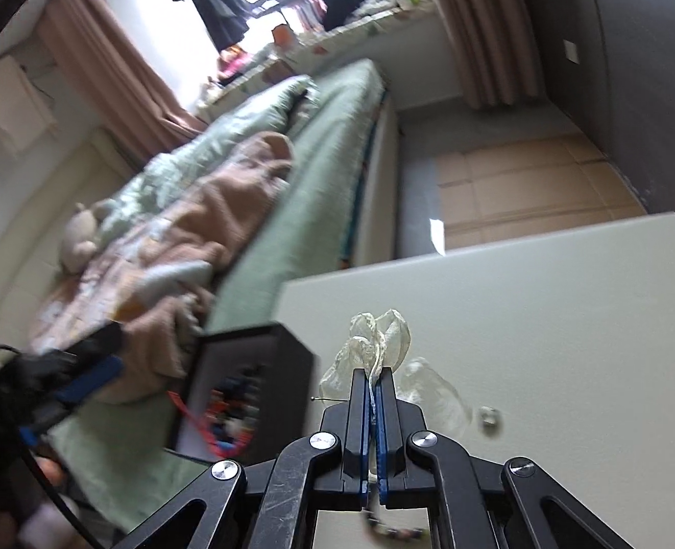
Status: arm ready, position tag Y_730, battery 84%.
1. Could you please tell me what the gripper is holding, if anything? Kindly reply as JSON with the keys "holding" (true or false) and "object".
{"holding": true, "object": "thin, crumpled, pale translucent pouch-like material"}
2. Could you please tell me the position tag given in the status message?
Y_730
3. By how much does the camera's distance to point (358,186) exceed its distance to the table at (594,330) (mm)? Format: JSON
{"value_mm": 563}
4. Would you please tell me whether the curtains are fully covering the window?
No, they are not.
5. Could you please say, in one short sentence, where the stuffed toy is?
The stuffed toy is on the bed, next to the rumpled bedding.
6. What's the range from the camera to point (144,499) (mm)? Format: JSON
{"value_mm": 249}
